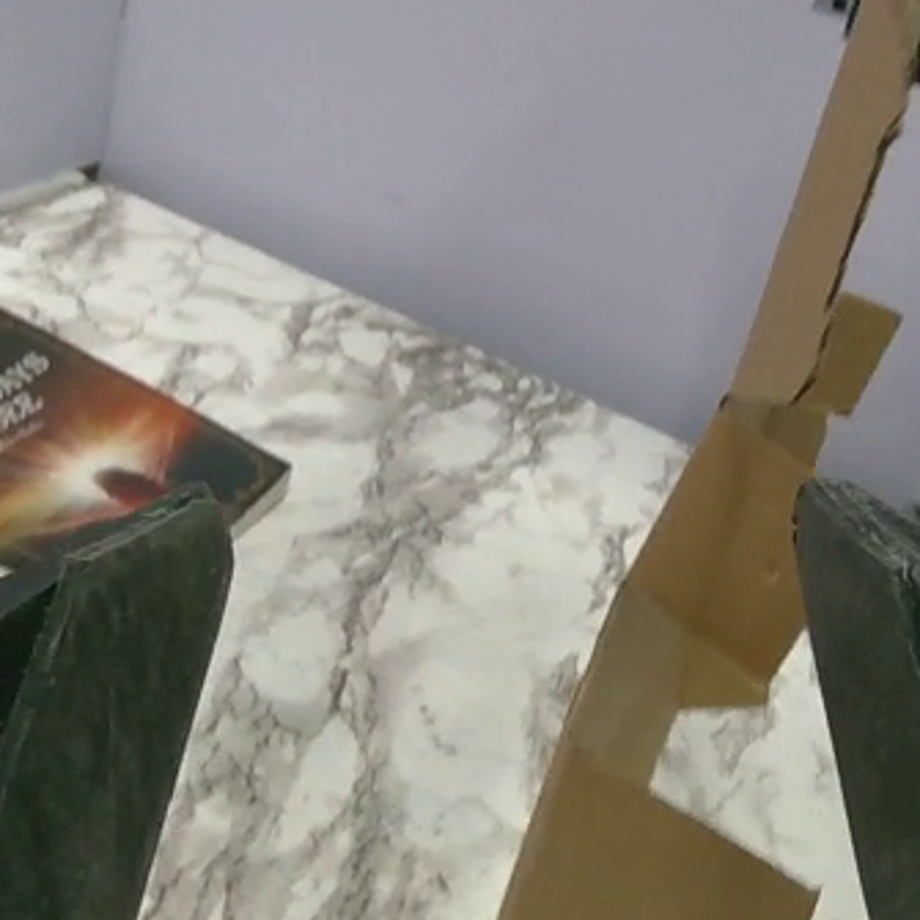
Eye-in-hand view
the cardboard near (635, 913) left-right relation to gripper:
right
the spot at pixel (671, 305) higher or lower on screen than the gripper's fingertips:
higher
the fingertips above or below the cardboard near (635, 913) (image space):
above
